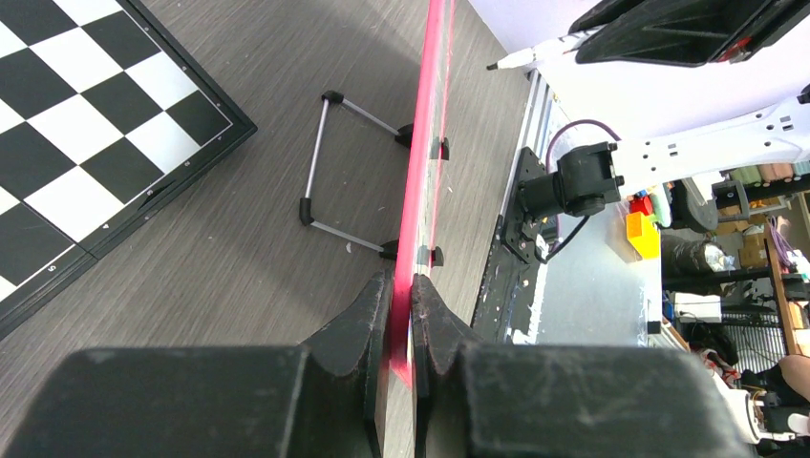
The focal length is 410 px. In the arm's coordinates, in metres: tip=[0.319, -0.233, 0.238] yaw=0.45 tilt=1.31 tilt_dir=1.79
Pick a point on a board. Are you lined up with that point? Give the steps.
Board: at (417, 226)
Spot straight below the gripper: (212, 332)
Gap right in the picture ≈ -0.003 m
Gap up in the picture ≈ 0.016 m
Picture right, in the arm's axes = (cos(yaw), sin(yaw)) = (cos(0.45), sin(0.45)) = (0.900, 0.435)
Picture up, in the arm's axes = (-sin(yaw), cos(yaw)) = (-0.435, 0.900)
Move = gap right × picture right + gap up × picture up = -0.003 × (0.900, 0.435) + 0.016 × (-0.435, 0.900) = (-0.010, 0.013) m
New position = tip + move = (0.319, -0.233) + (-0.010, 0.013) = (0.309, -0.220) m
Distance to move = √((-0.010)² + 0.013²) = 0.016 m
Lined up (within 0.02 m)? 0.016 < 0.02, so yes
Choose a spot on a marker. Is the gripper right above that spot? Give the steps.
Marker: at (564, 45)
Spot straight below the gripper: (212, 332)
Gap right in the picture ≈ 0.105 m
Gap up in the picture ≈ 0.155 m
Picture right, in the arm's axes = (cos(yaw), sin(yaw)) = (cos(0.45), sin(0.45)) = (0.900, 0.435)
Picture up, in the arm's axes = (-sin(yaw), cos(yaw)) = (-0.435, 0.900)
Move = gap right × picture right + gap up × picture up = 0.105 × (0.900, 0.435) + 0.155 × (-0.435, 0.900) = (0.027, 0.185) m
New position = tip + move = (0.319, -0.233) + (0.027, 0.185) = (0.346, -0.048) m
Distance to move = √(0.027² + 0.185²) = 0.187 m
Lined up (within 0.02 m)? 0.187 ≥ 0.02, so no
